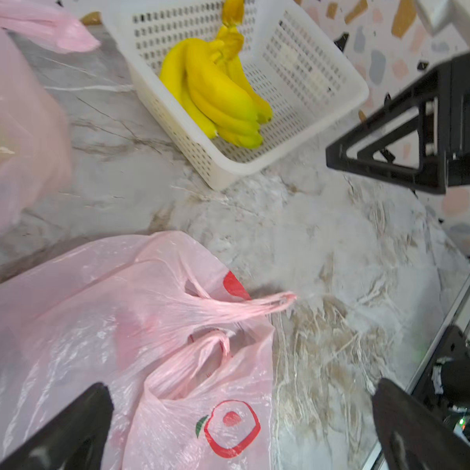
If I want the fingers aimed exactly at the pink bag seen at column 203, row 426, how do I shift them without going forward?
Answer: Aligning the claw with the pink bag seen at column 203, row 426 in the gripper frame takes 0.039 meters left and 0.187 meters down.
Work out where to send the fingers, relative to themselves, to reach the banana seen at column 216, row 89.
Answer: The arm brings its fingertips to the banana seen at column 216, row 89 by translating the gripper 0.033 meters left, 0.102 meters up and 0.322 meters forward.
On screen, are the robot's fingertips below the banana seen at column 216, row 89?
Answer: Yes.
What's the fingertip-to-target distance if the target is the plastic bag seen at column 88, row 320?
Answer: The plastic bag seen at column 88, row 320 lies roughly 0.235 meters from the fingertips.
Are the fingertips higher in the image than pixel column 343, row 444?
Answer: Yes.
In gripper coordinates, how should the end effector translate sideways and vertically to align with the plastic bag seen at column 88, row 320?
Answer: To line the gripper up with the plastic bag seen at column 88, row 320 in its own frame, it should move 0.156 meters left and 0.098 meters down.
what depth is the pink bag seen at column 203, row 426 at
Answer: The distance between the lens and the pink bag seen at column 203, row 426 is 0.267 meters.
